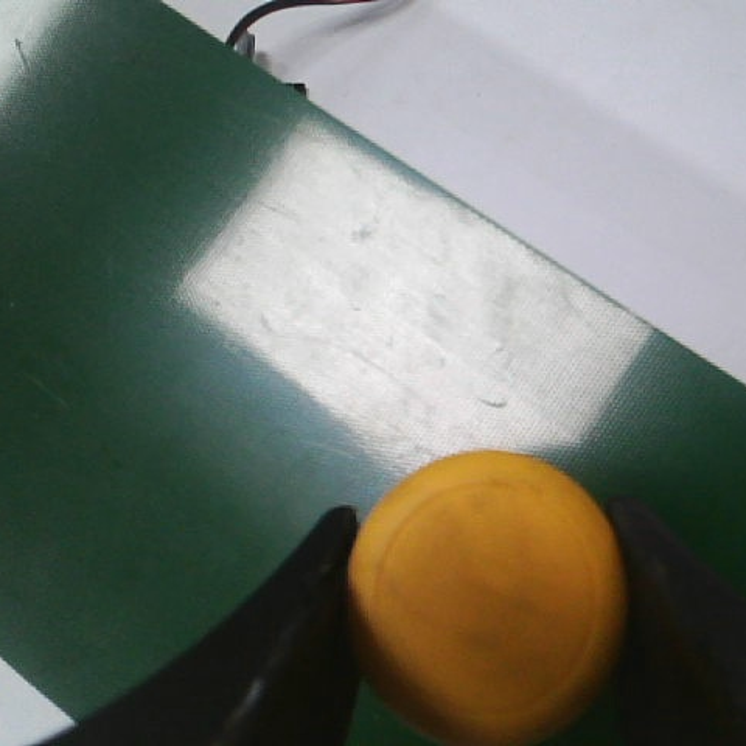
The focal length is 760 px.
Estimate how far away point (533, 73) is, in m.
0.271
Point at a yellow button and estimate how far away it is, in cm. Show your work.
Location: (488, 578)
Endpoints: (352, 598), (625, 598)
Apparent size = 625 - 352 = 273 px
True size: about 3.3 cm
Distance from the camera = focal length * true size / apparent size = 760 * 3.3 / 273 = 9.2 cm
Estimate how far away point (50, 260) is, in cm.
19.0
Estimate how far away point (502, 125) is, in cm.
26.7
